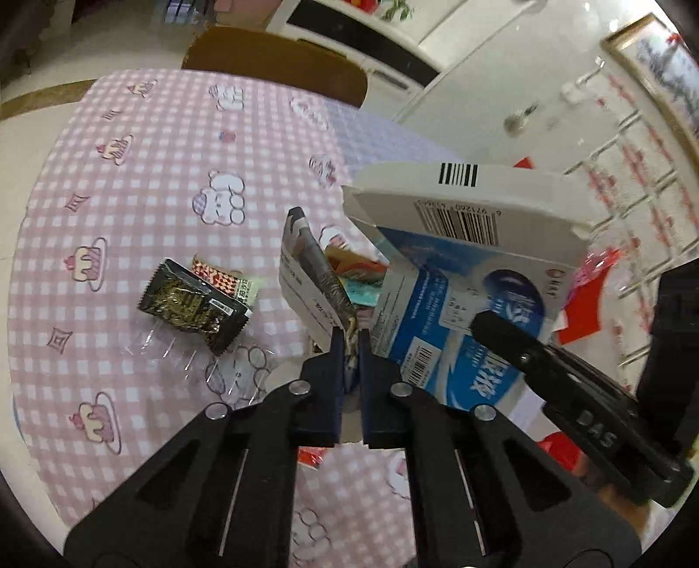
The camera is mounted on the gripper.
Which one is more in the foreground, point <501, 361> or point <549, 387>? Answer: Point <549, 387>.
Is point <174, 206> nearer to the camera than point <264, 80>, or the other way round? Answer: Point <174, 206>.
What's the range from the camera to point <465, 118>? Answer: 1155 mm.
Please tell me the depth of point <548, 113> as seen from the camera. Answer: 810 mm.
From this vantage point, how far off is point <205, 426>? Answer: 62 mm.
